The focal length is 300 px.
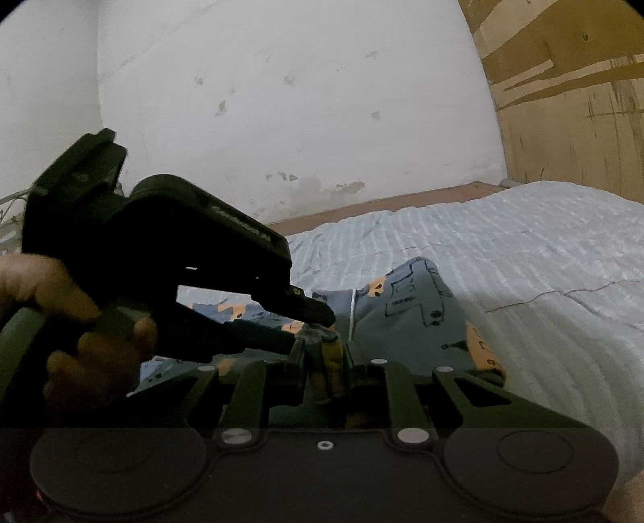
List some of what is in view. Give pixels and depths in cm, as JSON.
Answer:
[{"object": "white wall", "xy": [302, 100], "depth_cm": 130.8}]

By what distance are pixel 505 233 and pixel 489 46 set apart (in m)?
1.21

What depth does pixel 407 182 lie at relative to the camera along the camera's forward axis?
137.6 centimetres

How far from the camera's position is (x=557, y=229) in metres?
0.33

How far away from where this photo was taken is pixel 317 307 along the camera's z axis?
187mm

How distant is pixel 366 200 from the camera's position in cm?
144.5

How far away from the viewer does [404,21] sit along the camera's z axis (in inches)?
41.70

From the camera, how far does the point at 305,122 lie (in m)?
1.35

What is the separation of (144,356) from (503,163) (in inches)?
62.81

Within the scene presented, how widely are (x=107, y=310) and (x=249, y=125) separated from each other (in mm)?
1543

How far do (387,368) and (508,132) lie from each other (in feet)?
4.76

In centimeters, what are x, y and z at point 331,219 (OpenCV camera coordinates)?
(2.1, -22.7, 119.4)

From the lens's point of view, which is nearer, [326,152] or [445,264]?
[445,264]

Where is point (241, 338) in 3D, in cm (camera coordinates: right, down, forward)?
(-5.0, 3.7, 17.3)

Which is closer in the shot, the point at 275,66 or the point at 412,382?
the point at 412,382

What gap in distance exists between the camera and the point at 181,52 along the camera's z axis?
125.8cm

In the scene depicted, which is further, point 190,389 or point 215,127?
point 215,127

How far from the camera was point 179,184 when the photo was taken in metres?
0.12
